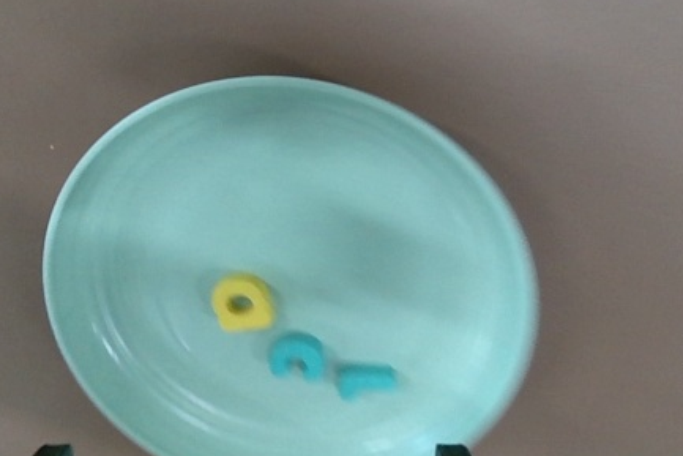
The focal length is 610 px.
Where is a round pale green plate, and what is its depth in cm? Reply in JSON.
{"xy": [309, 186], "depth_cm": 24.6}
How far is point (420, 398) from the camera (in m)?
0.28
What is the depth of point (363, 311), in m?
0.27
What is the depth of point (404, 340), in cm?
27.1
